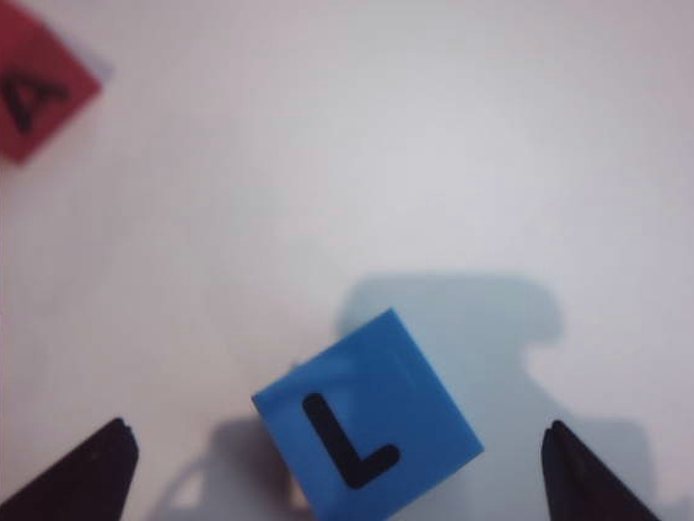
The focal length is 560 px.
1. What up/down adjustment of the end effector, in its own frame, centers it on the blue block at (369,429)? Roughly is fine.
Down by 0.06 m
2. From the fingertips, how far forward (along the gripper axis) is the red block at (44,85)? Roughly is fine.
0.16 m
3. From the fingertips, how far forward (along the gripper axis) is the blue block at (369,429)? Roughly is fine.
0.05 m
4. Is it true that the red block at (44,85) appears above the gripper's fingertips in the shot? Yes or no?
Yes
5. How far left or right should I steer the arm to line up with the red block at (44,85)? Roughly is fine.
Left by 0.14 m
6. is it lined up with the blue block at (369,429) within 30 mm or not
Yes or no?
No
